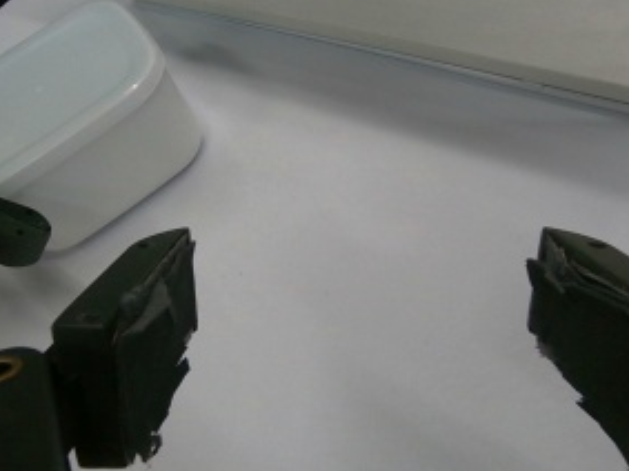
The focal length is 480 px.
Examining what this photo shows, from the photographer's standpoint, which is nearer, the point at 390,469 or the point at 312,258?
the point at 390,469

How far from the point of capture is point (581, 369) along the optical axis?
0.270 ft

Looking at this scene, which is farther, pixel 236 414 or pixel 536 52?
pixel 536 52

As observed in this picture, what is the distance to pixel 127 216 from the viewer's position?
0.901 feet

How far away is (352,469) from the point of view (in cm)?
17.5

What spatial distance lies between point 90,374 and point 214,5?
0.33 metres

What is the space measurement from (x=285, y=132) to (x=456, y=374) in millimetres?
160

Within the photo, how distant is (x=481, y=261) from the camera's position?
20.0 cm

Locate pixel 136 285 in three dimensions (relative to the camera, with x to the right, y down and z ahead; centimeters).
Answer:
(-2.8, 0.8, 7.7)

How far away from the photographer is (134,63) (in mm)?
236

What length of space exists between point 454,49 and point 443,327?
146 millimetres

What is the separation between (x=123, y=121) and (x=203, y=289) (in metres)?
0.09

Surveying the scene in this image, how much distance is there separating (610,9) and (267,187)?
0.19 metres

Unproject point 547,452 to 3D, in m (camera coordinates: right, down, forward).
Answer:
(0.078, 0.072, 0.160)

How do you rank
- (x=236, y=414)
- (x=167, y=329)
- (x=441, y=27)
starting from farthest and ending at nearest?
1. (x=441, y=27)
2. (x=236, y=414)
3. (x=167, y=329)

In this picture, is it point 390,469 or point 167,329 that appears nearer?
point 167,329

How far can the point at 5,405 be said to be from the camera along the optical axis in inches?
2.33

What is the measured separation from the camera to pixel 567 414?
0.536ft

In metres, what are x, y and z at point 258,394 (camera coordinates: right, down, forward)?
(-0.023, 0.065, 0.199)

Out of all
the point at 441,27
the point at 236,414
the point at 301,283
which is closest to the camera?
the point at 236,414

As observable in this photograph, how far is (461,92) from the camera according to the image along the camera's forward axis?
24.9 cm

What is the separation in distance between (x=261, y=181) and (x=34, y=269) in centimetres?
13.9

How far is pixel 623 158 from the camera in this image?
204 millimetres
